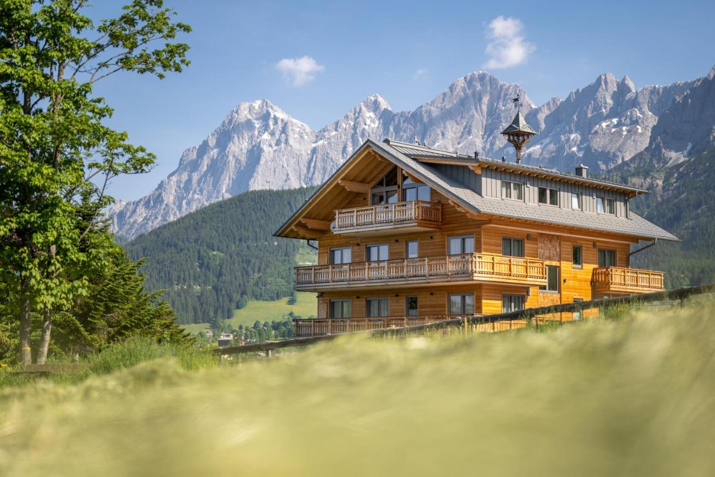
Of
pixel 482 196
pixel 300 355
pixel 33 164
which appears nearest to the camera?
pixel 300 355

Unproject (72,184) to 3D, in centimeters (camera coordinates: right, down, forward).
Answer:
(-930, -177, 2566)

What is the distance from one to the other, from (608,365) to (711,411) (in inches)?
74.2

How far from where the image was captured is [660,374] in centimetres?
693

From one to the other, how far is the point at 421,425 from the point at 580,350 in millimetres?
2655

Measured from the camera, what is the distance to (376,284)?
128 feet

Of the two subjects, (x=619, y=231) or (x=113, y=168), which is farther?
(x=619, y=231)

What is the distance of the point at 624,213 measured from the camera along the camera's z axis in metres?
46.4

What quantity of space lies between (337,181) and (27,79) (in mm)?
19240

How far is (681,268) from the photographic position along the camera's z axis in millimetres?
10180

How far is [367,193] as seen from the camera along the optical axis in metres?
42.5

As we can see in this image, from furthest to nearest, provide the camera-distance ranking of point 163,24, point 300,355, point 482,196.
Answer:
point 482,196, point 163,24, point 300,355

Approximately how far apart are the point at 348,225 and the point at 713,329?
33433 mm

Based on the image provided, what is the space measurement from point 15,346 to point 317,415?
119 ft

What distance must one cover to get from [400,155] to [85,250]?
56.4 feet

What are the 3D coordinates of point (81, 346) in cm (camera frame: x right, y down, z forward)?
(-1539, 602, 4381)

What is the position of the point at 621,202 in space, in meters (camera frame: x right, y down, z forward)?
(15.61, -2.11, 46.44)

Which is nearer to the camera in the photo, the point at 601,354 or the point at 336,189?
the point at 601,354

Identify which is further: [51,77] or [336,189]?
[336,189]

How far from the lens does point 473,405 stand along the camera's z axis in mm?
7102

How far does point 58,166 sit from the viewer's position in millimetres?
25859

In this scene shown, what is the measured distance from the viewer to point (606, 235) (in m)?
43.2

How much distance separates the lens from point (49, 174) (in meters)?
24.0
